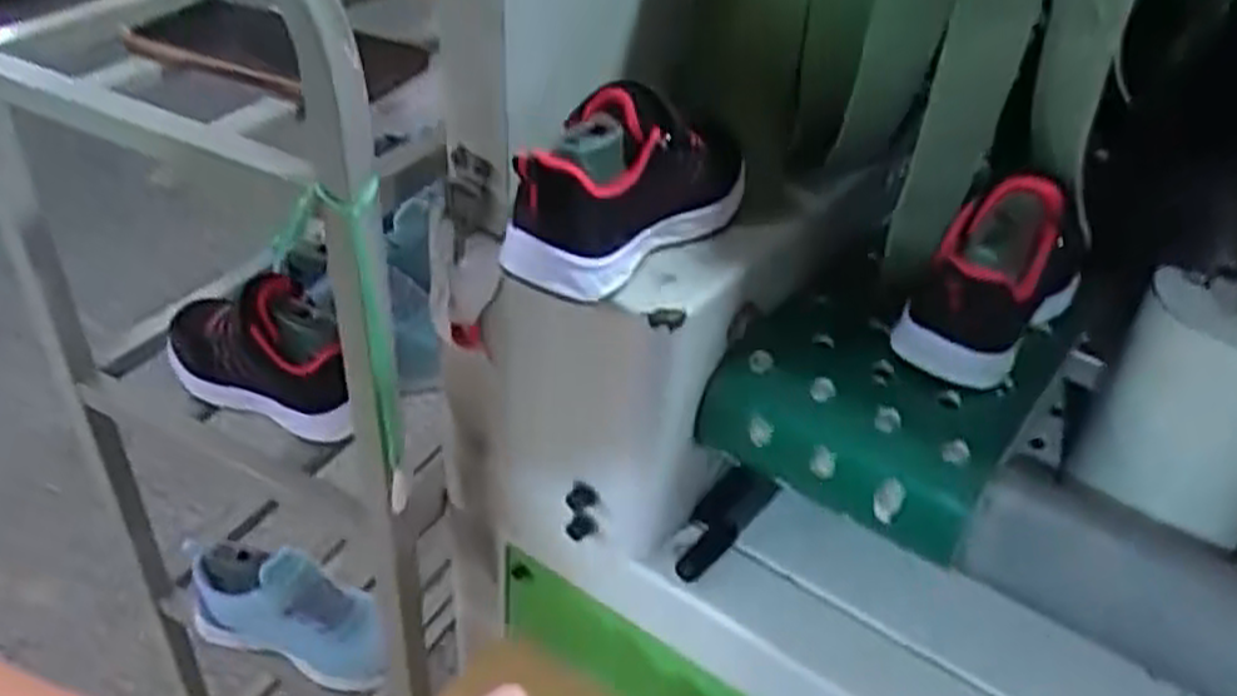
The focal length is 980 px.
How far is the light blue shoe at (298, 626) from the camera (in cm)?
78.4
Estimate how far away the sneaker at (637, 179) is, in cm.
46.1
